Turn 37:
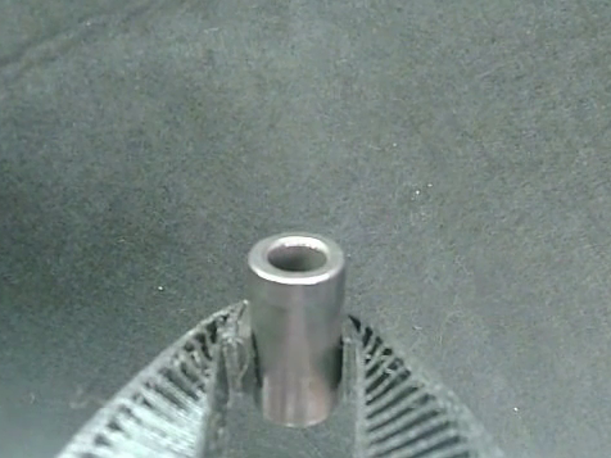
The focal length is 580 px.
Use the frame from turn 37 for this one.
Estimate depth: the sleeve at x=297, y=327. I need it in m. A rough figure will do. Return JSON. {"result_m": 0.12}
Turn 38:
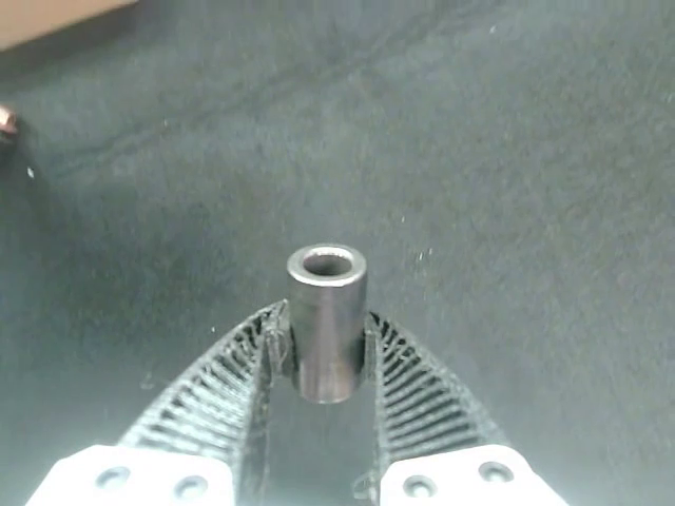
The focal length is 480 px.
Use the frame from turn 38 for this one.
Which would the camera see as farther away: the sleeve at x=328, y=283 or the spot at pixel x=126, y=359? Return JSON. {"result": "spot at pixel x=126, y=359"}
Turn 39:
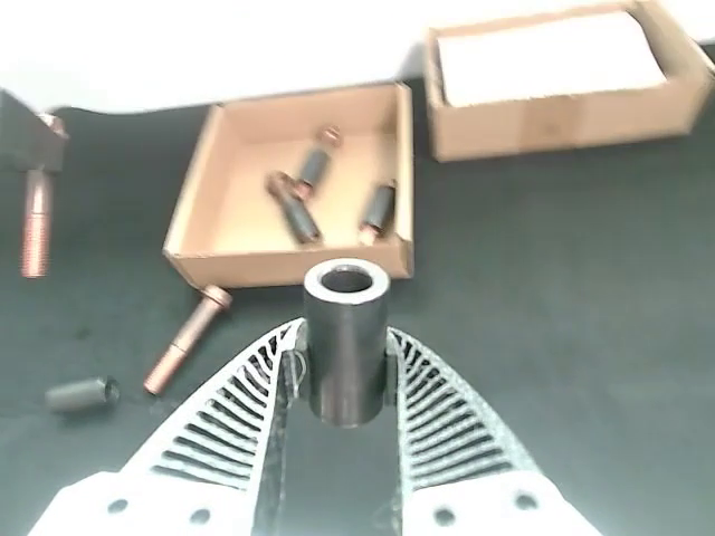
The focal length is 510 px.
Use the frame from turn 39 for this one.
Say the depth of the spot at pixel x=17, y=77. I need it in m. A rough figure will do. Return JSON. {"result_m": 0.47}
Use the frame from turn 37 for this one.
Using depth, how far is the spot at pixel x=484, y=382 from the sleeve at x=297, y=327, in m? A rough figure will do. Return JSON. {"result_m": 0.13}
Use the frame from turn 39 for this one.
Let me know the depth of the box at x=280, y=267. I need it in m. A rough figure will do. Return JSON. {"result_m": 0.32}
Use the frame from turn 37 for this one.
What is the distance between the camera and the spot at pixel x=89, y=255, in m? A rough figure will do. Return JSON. {"result_m": 0.24}
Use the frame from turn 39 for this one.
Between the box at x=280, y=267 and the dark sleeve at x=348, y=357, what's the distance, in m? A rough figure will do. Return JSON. {"result_m": 0.21}
